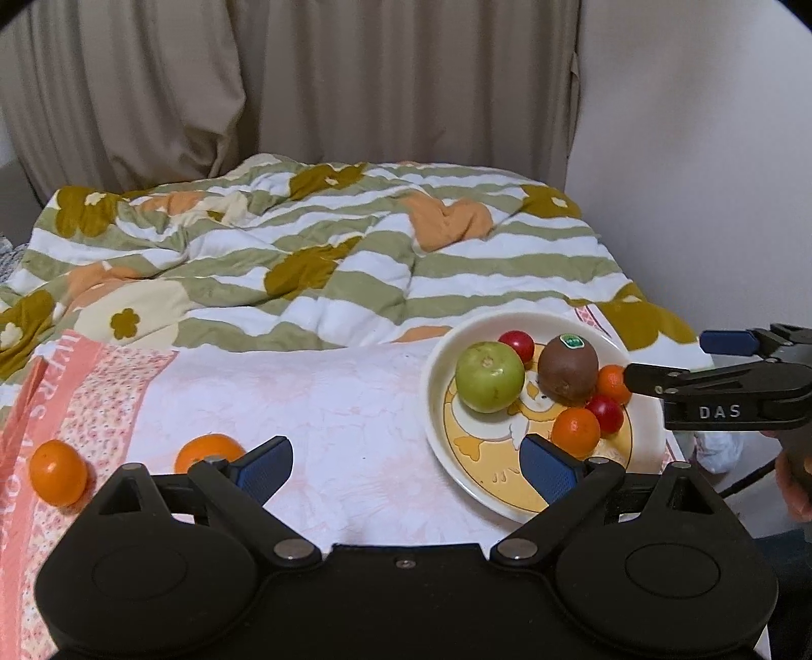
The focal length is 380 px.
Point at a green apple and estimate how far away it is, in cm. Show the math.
Pixel: (490, 376)
Edge pixels: (489, 341), (489, 413)
Span in pixels = 413 − 341 = 72 px
True span ≈ 5.3 cm
Distance from the camera = focal length × true span / span in pixels = 380 × 5.3 / 72 = 28.0 cm
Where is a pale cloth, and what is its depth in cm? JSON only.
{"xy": [330, 406], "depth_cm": 29.9}
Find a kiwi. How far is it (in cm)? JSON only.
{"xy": [569, 368], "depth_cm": 28.0}
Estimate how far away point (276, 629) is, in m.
0.04
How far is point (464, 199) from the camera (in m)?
0.89
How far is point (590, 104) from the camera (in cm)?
90.9
